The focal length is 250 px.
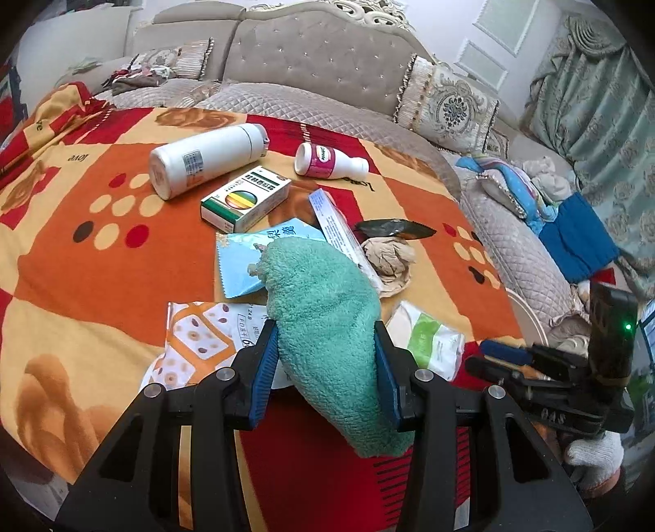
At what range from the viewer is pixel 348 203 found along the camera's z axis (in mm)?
342

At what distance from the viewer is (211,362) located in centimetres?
12.4

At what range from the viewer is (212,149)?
0.252 meters

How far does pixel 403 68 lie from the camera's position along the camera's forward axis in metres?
1.122

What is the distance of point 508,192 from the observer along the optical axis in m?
0.913

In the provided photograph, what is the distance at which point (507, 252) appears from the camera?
83.7 cm

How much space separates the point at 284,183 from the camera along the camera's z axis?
11.10 inches

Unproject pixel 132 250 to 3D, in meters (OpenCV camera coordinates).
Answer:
(-0.188, -0.017, 0.195)

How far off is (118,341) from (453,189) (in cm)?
137.6

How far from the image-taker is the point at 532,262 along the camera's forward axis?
732 millimetres

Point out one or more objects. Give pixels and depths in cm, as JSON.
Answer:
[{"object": "green cloth", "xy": [323, 319], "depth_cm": 10.9}]

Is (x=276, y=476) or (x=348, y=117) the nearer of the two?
(x=276, y=476)

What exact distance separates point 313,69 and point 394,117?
576mm

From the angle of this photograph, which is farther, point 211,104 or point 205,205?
point 211,104

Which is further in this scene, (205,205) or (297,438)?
(205,205)

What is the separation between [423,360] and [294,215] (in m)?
0.209

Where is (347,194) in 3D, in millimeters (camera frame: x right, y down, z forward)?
(34, -107, 358)

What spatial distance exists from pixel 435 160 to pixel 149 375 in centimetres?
132.2
